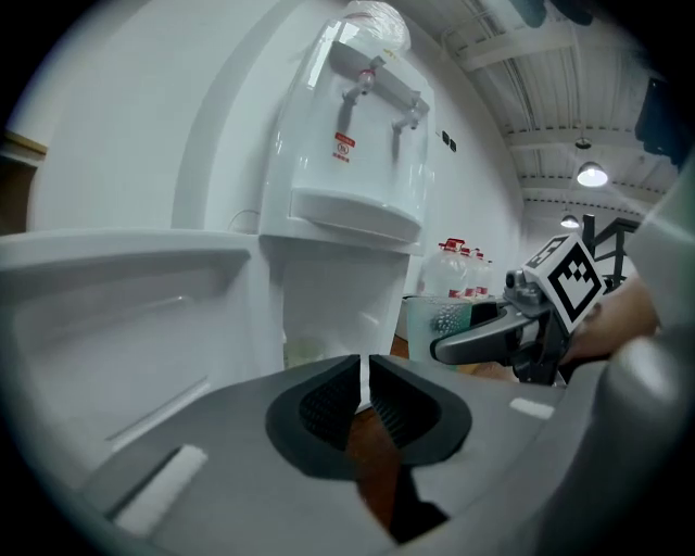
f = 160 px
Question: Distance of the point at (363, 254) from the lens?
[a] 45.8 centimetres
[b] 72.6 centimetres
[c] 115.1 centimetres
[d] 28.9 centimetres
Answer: d

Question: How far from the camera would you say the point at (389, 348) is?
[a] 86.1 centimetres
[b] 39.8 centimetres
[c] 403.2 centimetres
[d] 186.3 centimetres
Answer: b

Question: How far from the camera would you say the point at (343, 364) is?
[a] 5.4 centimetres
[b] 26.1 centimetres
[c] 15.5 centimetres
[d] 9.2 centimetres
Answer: d

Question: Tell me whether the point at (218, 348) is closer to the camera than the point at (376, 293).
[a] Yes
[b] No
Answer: a

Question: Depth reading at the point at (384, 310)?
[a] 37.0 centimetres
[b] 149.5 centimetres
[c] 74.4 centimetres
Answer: a

